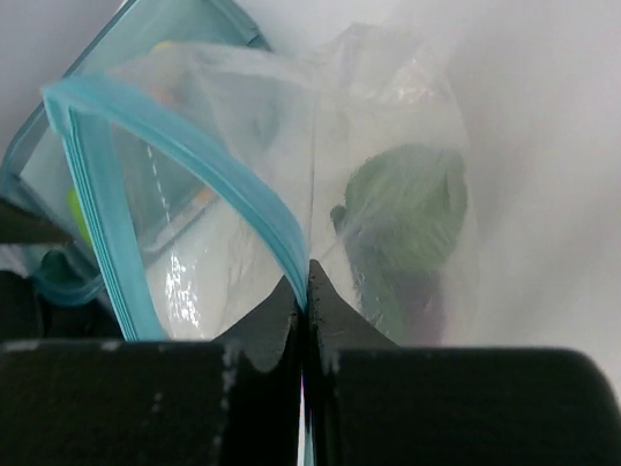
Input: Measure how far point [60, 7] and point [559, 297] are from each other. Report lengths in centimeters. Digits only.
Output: 70.0
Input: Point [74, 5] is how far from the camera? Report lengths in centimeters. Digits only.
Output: 63.4
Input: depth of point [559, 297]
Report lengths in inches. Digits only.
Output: 15.1
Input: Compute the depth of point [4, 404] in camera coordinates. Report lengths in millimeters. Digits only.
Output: 36
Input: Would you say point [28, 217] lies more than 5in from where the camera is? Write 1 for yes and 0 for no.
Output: 1
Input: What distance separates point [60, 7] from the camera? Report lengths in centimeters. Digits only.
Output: 62.2
